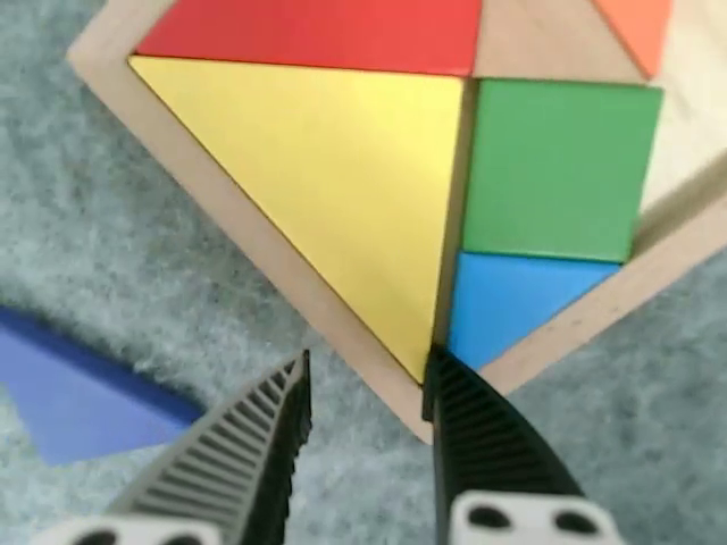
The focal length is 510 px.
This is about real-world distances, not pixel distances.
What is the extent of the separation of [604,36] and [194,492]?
0.113 m

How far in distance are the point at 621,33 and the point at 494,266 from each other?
5.3cm

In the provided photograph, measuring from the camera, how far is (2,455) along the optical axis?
15.3 cm

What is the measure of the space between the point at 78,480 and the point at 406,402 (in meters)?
0.104

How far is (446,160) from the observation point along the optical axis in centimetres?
10.9

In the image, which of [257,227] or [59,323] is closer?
[257,227]

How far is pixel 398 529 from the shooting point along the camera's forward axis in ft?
0.507

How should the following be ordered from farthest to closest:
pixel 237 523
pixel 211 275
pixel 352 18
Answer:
pixel 211 275, pixel 352 18, pixel 237 523

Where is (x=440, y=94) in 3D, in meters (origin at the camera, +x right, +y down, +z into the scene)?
(0.016, -0.037, 0.104)

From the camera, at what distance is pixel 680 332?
12.8 cm

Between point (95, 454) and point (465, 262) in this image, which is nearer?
point (465, 262)

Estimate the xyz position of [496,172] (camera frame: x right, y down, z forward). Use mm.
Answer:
(29, -22, 110)

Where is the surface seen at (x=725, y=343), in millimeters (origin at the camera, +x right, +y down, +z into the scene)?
(91, 17, 129)

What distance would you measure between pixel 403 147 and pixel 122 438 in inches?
4.10

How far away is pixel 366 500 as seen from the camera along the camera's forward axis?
15.1 centimetres

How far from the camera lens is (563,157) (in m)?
0.108

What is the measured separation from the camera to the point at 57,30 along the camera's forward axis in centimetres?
11.1

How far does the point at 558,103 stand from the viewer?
0.105 metres

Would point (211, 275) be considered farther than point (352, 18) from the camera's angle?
Yes

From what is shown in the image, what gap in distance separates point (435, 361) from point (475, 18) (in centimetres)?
7.2

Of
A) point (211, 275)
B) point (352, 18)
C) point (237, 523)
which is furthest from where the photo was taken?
point (211, 275)

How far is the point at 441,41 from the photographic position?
0.329ft

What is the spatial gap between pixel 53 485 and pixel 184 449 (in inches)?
3.84
